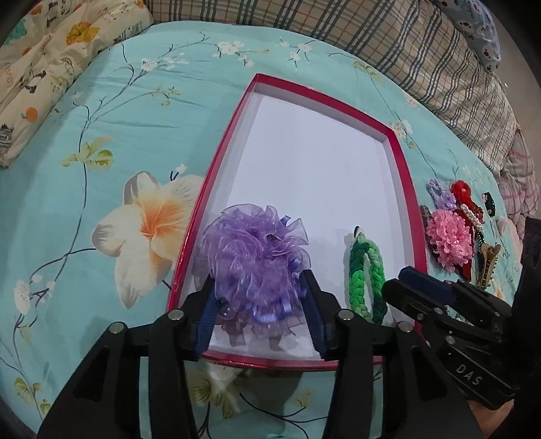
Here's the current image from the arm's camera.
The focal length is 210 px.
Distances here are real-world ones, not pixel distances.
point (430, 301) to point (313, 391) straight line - 4.1 inches
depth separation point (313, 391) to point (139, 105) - 2.9 inches
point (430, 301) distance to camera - 3.6 inches
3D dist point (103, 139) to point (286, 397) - 11.0 inches
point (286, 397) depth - 4.2 inches
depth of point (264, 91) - 9.0 inches
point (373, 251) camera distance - 6.2 inches
